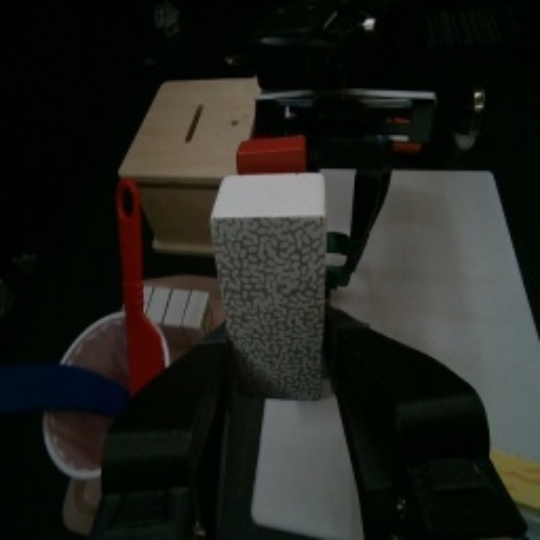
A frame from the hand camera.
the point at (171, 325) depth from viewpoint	36.0 centimetres
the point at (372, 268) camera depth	40.6 centimetres
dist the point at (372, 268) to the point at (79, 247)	41.8 centimetres
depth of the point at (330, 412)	33.2 centimetres
